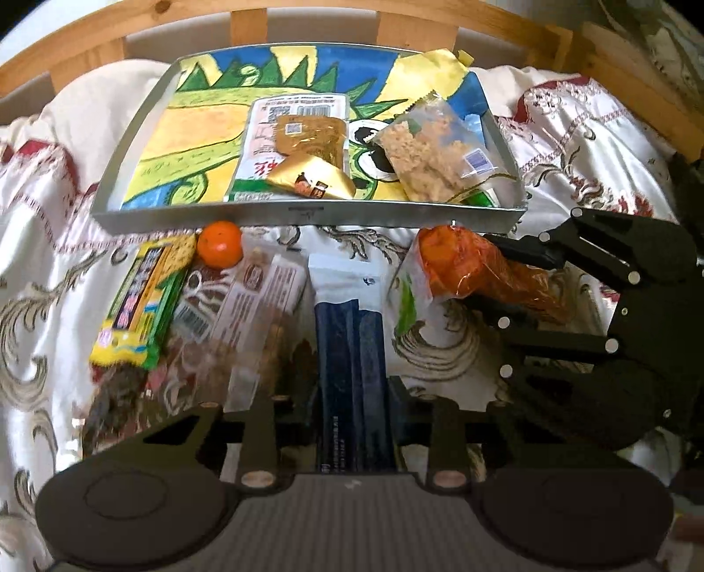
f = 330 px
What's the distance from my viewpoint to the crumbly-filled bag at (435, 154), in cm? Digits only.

23

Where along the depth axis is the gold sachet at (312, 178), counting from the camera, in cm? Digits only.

22

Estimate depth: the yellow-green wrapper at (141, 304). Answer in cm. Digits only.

17

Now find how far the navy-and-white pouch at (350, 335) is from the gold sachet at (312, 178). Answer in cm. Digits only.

13

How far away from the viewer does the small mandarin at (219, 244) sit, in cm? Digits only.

20

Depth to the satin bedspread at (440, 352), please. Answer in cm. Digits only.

19

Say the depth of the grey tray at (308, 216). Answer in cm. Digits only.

22

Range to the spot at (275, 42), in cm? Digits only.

30

